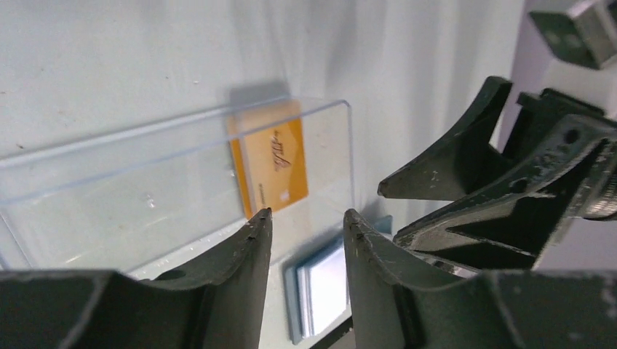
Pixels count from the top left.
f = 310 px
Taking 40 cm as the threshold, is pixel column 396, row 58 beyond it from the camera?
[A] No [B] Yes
A
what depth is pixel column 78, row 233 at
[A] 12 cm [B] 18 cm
B
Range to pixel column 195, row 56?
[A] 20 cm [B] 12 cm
A
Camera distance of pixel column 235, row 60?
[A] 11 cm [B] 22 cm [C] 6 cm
B
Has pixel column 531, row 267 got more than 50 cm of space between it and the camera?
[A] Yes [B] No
B
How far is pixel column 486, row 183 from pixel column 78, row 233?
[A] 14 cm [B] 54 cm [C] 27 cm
C
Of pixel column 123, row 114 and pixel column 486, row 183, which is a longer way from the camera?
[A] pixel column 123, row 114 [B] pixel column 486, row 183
B
